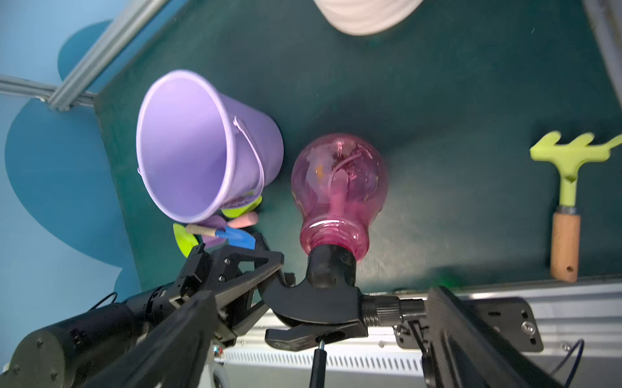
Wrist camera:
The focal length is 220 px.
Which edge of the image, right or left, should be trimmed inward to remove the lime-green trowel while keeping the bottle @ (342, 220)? right
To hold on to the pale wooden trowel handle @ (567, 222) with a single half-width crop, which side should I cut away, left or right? left
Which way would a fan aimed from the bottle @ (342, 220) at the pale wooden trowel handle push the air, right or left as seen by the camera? right
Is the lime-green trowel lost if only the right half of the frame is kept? no
